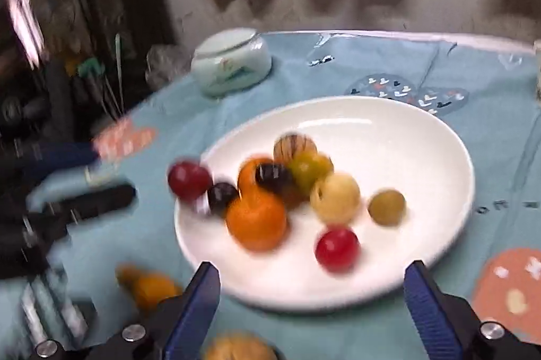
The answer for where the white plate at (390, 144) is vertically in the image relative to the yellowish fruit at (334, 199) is up.
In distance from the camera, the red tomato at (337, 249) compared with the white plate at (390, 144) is closer.
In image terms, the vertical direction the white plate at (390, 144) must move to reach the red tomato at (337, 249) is down.
